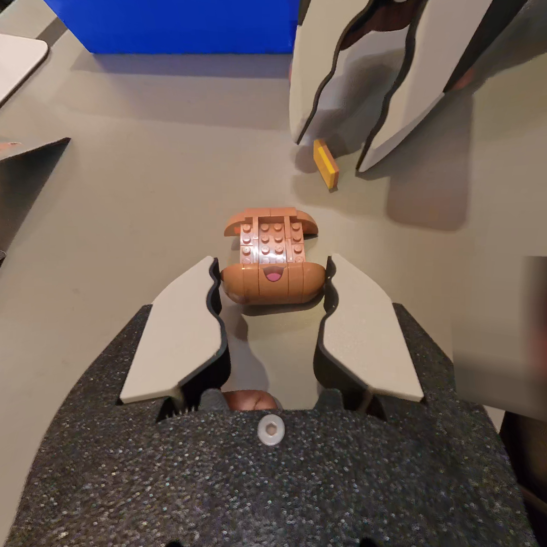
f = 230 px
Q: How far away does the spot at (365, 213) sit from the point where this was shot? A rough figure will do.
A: 0.16 meters.
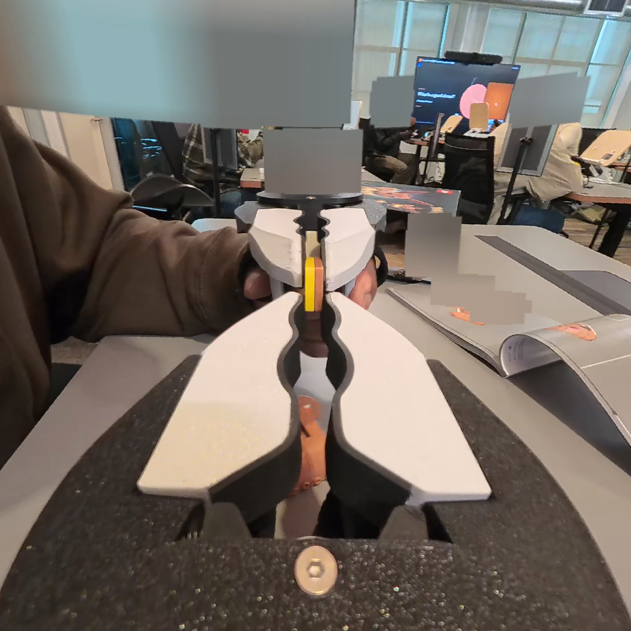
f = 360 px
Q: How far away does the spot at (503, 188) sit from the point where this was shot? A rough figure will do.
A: 2.13 meters.
